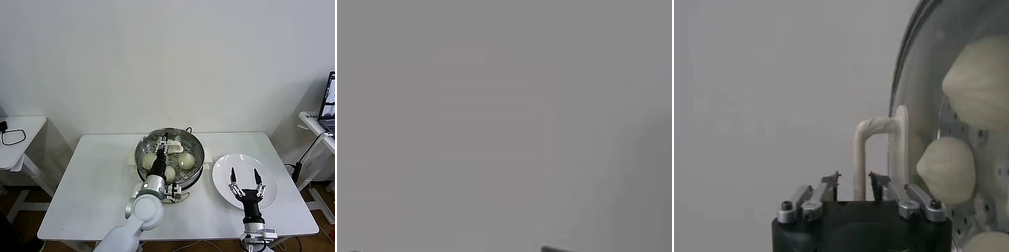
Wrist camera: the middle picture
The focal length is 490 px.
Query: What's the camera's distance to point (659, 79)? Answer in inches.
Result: 28 in
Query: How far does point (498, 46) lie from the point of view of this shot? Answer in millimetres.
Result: 677 mm
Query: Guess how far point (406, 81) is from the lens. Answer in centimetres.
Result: 66 cm
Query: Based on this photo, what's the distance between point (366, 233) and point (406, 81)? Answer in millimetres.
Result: 209 mm
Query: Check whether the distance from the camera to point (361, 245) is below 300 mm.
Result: no
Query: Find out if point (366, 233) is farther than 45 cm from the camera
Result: yes
